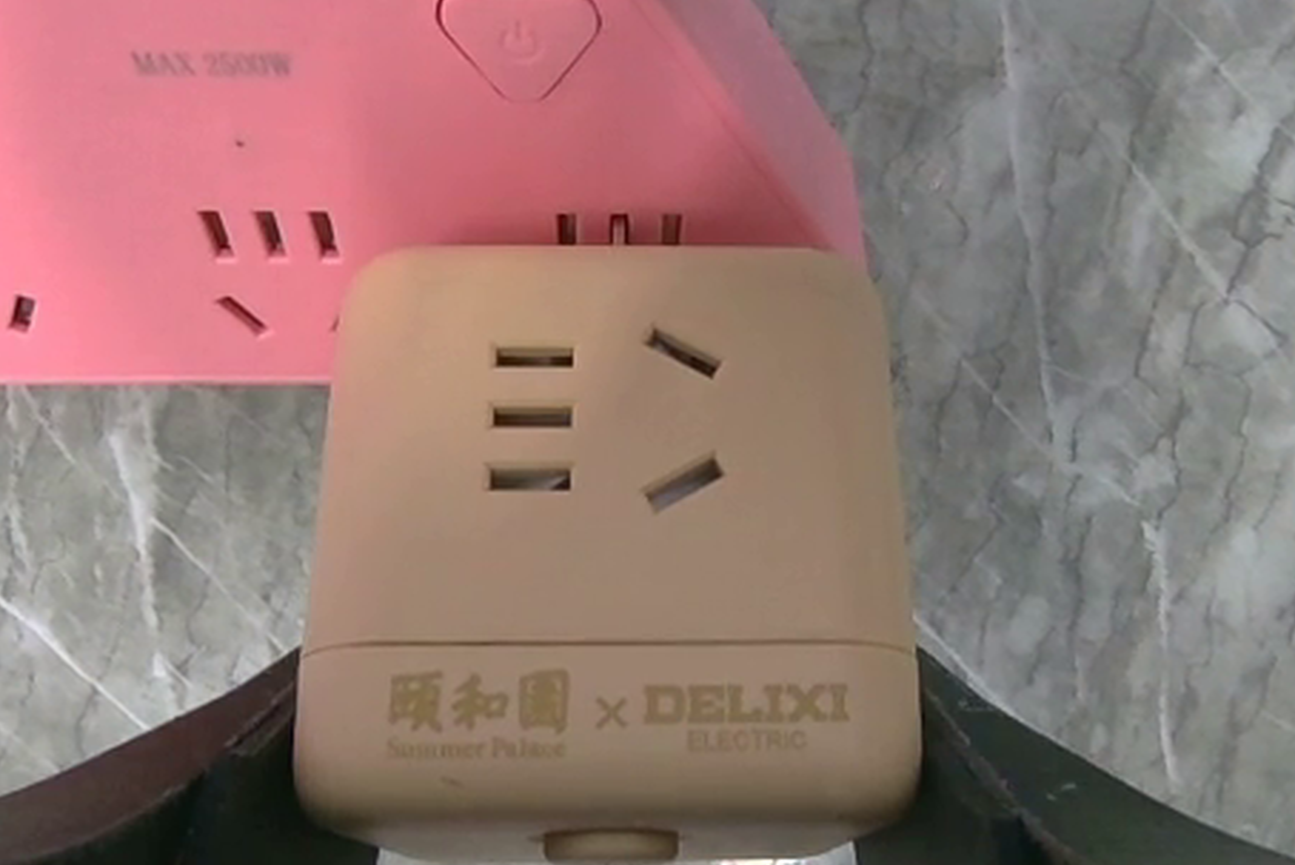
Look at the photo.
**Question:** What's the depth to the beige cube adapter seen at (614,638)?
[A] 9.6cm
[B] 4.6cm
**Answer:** A

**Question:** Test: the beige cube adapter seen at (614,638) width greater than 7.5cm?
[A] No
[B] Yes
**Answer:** A

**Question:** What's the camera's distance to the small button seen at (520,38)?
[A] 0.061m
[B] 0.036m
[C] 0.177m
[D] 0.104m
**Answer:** D

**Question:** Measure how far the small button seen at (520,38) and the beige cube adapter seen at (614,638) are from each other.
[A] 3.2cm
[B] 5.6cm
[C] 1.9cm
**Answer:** B

